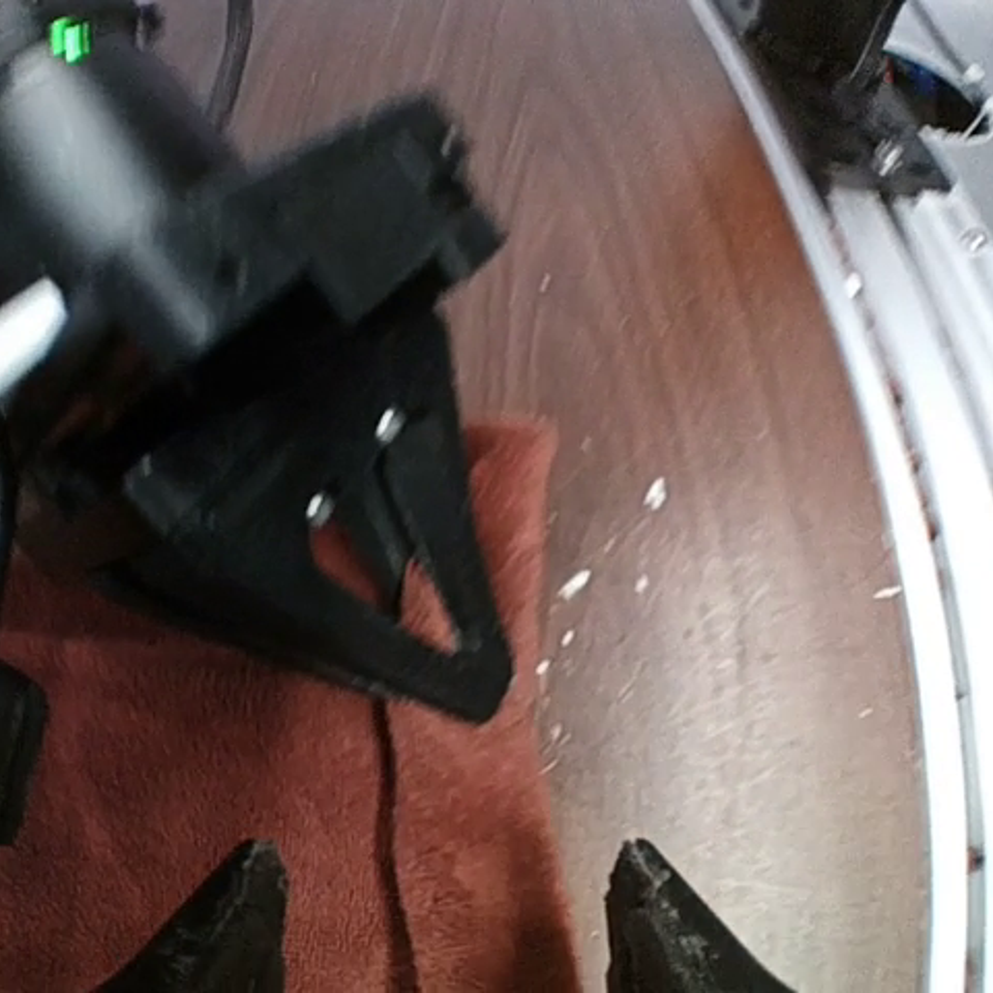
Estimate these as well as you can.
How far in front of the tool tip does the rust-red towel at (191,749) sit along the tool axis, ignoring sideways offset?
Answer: About 50 millimeters.
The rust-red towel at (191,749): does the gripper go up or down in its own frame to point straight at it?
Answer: Down.
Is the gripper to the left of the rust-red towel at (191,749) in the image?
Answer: No
